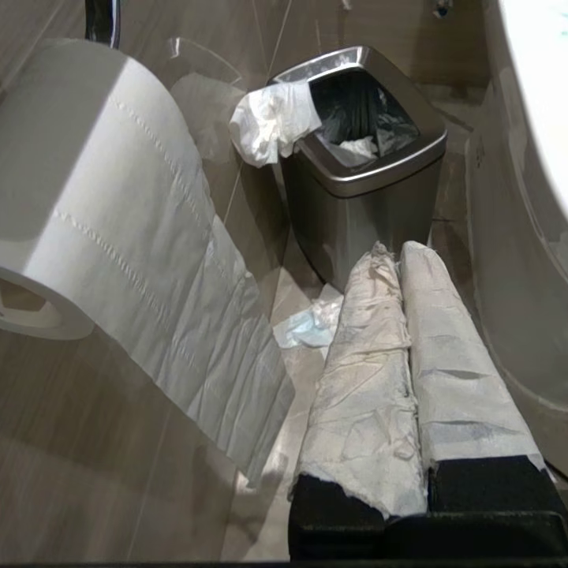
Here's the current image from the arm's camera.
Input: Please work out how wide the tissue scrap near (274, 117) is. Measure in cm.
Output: 10.7 cm.
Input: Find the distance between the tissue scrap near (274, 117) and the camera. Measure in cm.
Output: 64.7 cm.
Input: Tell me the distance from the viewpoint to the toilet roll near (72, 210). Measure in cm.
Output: 17.8 cm.
